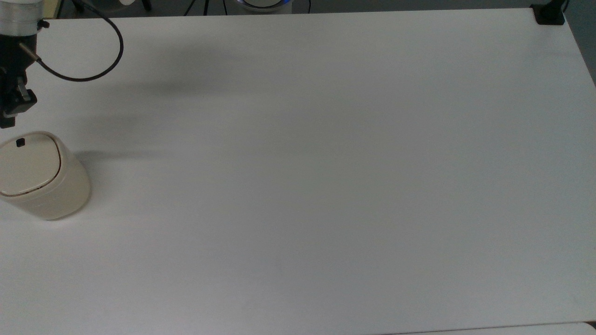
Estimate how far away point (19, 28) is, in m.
0.564
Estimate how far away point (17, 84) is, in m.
0.614
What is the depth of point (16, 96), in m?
0.623
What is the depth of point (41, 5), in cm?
57.7
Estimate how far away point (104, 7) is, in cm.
60.6
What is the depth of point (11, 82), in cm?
60.9
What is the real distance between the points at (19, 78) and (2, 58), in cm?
3.9
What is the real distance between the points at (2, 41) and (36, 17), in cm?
5.5
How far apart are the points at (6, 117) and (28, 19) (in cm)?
18.4
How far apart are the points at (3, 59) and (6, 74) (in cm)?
3.3
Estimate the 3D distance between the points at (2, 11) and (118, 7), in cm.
14.4
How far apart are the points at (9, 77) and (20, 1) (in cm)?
12.4
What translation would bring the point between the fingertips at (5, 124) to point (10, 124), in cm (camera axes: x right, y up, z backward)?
1.4, 0.0, 1.0
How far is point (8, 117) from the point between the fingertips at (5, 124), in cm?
3.0
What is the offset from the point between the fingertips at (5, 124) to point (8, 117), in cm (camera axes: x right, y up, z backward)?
1.9, 1.0, 2.1
